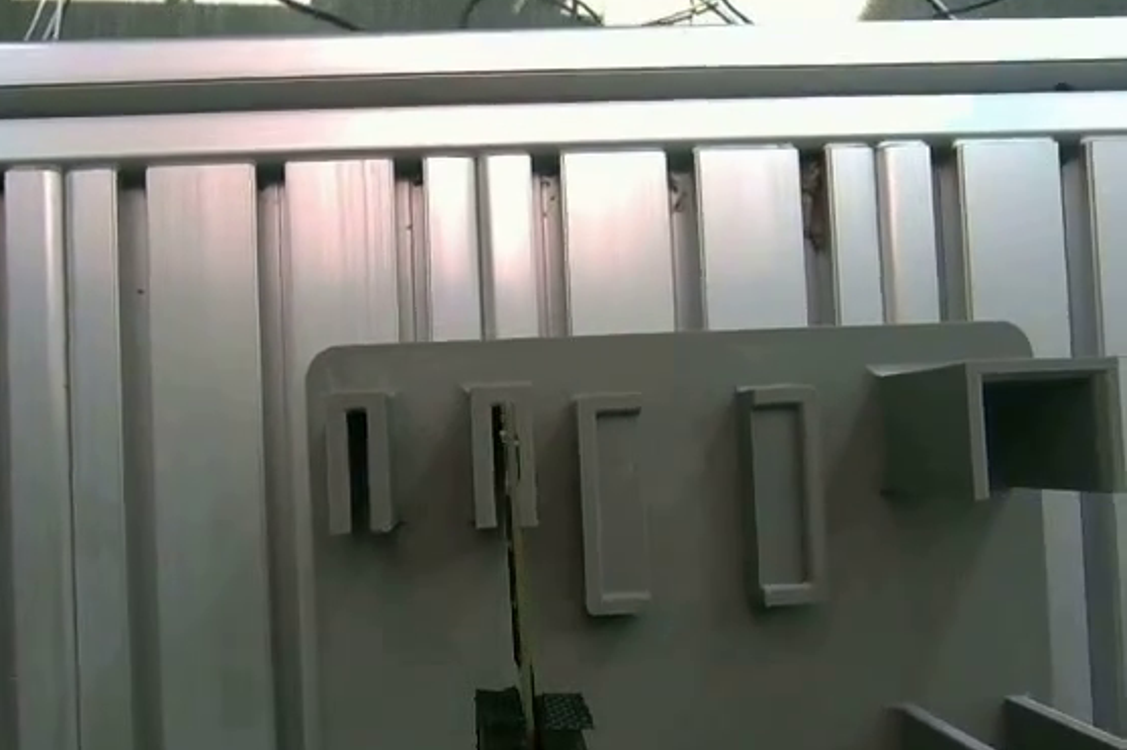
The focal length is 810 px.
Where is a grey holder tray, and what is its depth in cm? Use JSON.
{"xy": [788, 573], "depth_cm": 21.4}
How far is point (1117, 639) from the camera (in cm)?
23.2
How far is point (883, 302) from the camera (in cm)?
23.6
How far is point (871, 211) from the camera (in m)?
0.235
